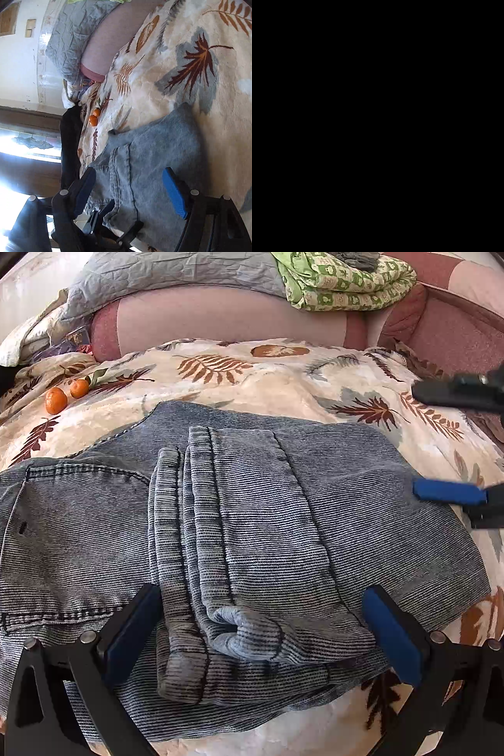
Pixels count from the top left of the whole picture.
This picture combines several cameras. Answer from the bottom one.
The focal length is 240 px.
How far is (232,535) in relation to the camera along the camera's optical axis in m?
0.120

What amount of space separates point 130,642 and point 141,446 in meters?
0.152

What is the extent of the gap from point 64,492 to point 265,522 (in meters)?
0.133

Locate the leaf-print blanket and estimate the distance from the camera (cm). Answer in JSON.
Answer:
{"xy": [301, 380], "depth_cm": 27.6}

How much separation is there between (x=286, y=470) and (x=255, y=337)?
0.553 meters

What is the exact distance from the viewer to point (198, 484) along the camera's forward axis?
0.136 m

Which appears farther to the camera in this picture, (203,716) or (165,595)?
(165,595)

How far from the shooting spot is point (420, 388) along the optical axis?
85mm

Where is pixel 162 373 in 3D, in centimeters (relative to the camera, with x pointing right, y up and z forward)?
(-14.3, 21.0, 32.0)

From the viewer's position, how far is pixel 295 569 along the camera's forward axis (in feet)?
0.370

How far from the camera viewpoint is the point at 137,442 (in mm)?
179

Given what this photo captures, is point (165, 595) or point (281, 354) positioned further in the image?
point (281, 354)

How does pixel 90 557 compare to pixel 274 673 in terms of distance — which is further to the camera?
pixel 90 557

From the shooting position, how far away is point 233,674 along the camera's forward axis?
0.072 metres

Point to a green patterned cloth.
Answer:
(344, 282)

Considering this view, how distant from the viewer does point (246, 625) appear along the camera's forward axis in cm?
7.3

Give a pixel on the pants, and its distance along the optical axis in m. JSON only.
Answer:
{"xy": [200, 531], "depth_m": 0.118}

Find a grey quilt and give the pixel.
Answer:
(169, 279)

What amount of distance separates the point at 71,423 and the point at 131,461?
17.6cm

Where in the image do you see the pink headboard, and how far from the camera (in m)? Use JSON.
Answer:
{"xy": [223, 317], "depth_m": 0.461}

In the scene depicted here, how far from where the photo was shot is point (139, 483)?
143 mm

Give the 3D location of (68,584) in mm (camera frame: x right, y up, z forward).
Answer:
(-98, -41, 93)
